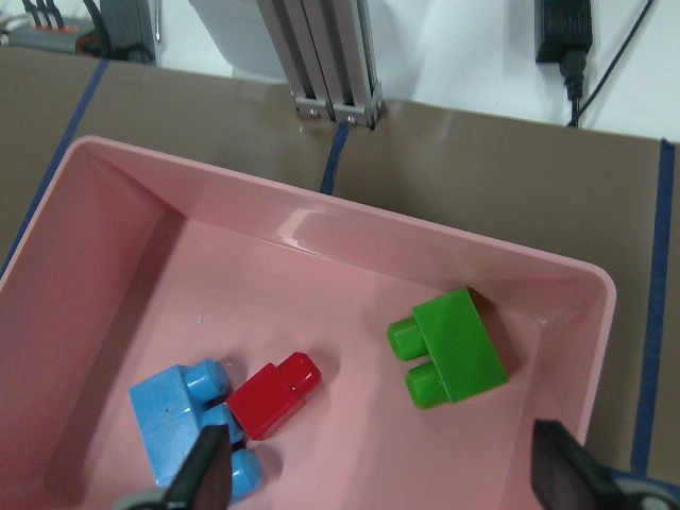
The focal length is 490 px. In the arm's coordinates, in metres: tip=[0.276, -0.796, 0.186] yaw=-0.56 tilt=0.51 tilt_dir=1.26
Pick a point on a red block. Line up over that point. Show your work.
Red block: at (272, 395)
Spot straight below the gripper: (401, 441)
Offset right in the image ≈ -0.076 m
Offset up in the image ≈ 0.028 m
Image right, in the arm's axes = (cos(yaw), sin(yaw)) = (cos(-0.56), sin(-0.56)) = (0.847, -0.531)
Image up, in the arm's axes = (-sin(yaw), cos(yaw)) = (0.531, 0.847)
Move = offset right × image right + offset up × image up = -0.076 × (0.847, -0.531) + 0.028 × (0.531, 0.847) = (-0.050, 0.064) m
Goal = tip + move = (0.276, -0.796) + (-0.050, 0.064) = (0.226, -0.732) m
Length of the move = √((-0.050)² + 0.064²) = 0.081 m
Lined up to begin with (within 0.02 m)? 0.081 ≥ 0.02, so no
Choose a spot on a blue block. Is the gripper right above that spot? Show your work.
Blue block: at (171, 403)
Spot straight below the gripper: (401, 441)
Offset right in the image ≈ -0.145 m
Offset up in the image ≈ 0.026 m
Image right, in the arm's axes = (cos(yaw), sin(yaw)) = (cos(-0.56), sin(-0.56)) = (0.847, -0.531)
Image up, in the arm's axes = (-sin(yaw), cos(yaw)) = (0.531, 0.847)
Move = offset right × image right + offset up × image up = -0.145 × (0.847, -0.531) + 0.026 × (0.531, 0.847) = (-0.109, 0.099) m
Goal = tip + move = (0.276, -0.796) + (-0.109, 0.099) = (0.167, -0.697) m
Length of the move = √((-0.109)² + 0.099²) = 0.147 m
Lined up (within 0.02 m)? 0.147 ≥ 0.02, so no
